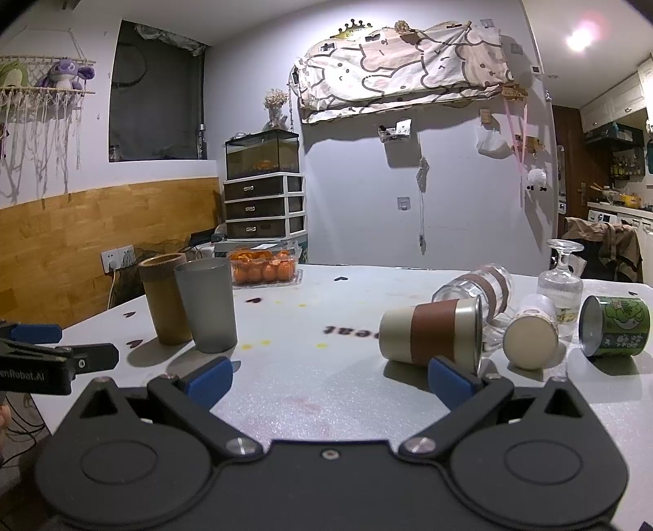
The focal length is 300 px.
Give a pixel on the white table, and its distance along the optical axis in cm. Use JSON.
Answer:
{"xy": [327, 392], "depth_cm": 28.3}

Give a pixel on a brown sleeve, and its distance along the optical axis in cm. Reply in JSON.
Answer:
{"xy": [431, 336], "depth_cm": 27.2}

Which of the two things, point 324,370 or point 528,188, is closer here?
point 324,370

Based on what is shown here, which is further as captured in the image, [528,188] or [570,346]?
[528,188]

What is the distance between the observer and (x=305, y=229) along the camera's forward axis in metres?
1.442

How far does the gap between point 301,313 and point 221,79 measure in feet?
5.368

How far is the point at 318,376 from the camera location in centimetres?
31.1

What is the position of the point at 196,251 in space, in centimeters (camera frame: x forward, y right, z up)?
(132.3, -64.4, 15.3)

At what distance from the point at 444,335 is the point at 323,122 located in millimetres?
1266

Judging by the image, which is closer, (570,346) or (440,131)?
(570,346)

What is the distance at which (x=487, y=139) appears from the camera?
1003 millimetres

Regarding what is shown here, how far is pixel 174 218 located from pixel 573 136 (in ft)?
12.142

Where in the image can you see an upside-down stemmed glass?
[561, 282]

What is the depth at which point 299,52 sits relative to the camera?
3.882 feet

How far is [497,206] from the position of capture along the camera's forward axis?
3.517ft

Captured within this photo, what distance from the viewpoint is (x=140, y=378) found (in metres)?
0.302

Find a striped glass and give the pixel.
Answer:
(478, 286)

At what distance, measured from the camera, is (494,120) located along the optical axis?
96.3cm

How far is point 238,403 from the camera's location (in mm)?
267

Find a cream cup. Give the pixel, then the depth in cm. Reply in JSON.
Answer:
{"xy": [531, 331], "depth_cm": 26.2}

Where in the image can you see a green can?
[616, 327]

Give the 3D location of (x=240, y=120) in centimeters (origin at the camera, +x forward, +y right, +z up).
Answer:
(140.7, -49.6, 87.7)

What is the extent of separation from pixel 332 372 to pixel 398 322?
0.090 metres
